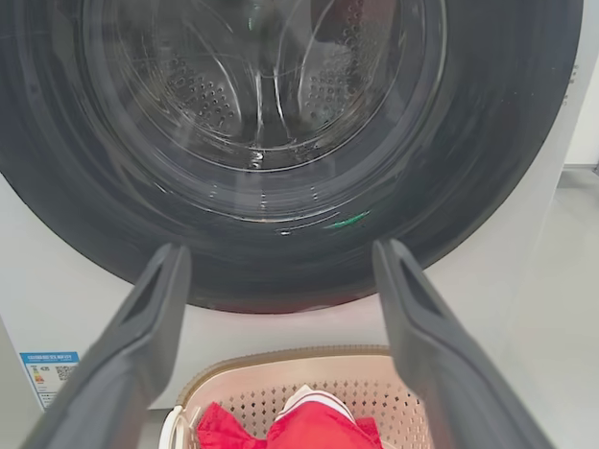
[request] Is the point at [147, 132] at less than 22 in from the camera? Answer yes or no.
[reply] yes
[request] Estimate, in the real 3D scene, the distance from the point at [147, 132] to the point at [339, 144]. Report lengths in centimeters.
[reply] approx. 18.1 cm
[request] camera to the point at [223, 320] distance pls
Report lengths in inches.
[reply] approx. 19.8 in
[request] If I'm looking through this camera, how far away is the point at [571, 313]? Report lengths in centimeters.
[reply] approx. 80.9 cm
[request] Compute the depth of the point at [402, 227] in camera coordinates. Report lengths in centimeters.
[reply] approx. 42.3 cm
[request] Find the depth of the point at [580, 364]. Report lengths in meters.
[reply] approx. 0.713 m
